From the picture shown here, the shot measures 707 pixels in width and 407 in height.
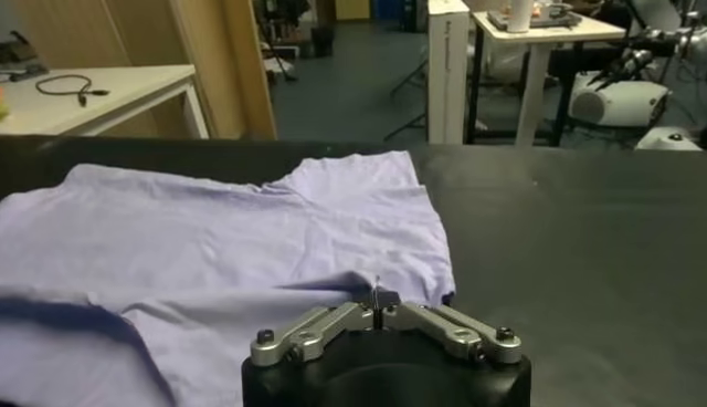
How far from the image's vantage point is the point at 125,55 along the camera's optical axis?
2040 mm

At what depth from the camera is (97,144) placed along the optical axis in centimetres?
64.7

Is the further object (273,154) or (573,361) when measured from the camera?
(273,154)

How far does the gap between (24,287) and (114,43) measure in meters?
2.222

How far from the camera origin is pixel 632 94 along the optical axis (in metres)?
2.230

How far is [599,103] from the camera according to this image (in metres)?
2.251

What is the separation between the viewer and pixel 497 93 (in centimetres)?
310.8

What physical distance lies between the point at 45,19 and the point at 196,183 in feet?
7.615

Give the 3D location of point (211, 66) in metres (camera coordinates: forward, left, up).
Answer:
(2.042, 0.815, 0.809)

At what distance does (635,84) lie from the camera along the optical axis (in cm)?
227.9

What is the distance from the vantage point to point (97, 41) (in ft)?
6.568

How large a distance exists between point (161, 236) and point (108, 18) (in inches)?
85.70

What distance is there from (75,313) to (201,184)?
8.15 inches

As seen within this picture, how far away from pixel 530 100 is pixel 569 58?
36.25 inches

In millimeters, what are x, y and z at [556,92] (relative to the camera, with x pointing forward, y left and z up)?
(2929, -1629, 957)

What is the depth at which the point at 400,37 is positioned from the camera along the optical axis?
5.465m

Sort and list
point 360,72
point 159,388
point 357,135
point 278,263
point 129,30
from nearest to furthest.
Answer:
point 159,388 < point 278,263 < point 129,30 < point 357,135 < point 360,72

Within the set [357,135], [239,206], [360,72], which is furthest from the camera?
[360,72]

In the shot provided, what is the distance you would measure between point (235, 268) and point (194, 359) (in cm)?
9.3

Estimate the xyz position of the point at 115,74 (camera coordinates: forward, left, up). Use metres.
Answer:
(1.163, 0.777, 0.438)

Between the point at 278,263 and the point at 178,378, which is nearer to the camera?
the point at 178,378

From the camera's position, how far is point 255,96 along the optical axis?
7.476 ft
